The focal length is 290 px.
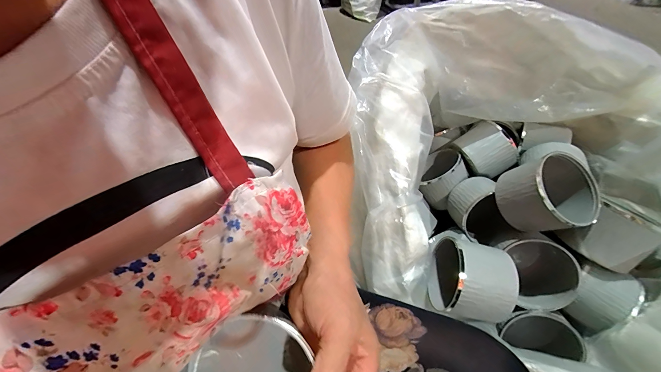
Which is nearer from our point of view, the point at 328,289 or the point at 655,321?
the point at 328,289

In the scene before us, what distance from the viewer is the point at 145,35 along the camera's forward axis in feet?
0.426

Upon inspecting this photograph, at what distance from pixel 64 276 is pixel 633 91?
0.774 metres

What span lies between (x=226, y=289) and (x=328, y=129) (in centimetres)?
18.2

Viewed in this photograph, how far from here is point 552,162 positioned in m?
0.417

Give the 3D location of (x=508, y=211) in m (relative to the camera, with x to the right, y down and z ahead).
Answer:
(0.277, 0.040, 0.443)

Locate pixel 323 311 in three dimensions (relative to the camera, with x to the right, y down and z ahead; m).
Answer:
(-0.005, 0.089, 0.204)

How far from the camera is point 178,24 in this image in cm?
14.0

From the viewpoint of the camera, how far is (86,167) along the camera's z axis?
0.125m

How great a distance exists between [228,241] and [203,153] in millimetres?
50

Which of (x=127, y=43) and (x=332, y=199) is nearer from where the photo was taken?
(x=127, y=43)

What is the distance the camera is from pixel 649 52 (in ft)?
1.506

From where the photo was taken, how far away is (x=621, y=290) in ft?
1.358

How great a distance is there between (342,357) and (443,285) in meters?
0.319

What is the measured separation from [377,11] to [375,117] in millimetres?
2279

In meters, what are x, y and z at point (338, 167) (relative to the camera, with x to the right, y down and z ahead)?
(0.009, -0.021, 0.322)

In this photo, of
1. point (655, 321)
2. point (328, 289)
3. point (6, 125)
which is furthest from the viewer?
point (655, 321)

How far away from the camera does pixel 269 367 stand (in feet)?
0.858

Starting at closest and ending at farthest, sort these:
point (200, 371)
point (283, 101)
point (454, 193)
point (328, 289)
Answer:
1. point (283, 101)
2. point (328, 289)
3. point (200, 371)
4. point (454, 193)

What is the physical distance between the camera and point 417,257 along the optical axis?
1.361ft

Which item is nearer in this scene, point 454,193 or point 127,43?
point 127,43

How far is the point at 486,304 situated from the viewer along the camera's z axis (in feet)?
1.227

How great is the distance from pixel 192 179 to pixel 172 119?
32 millimetres
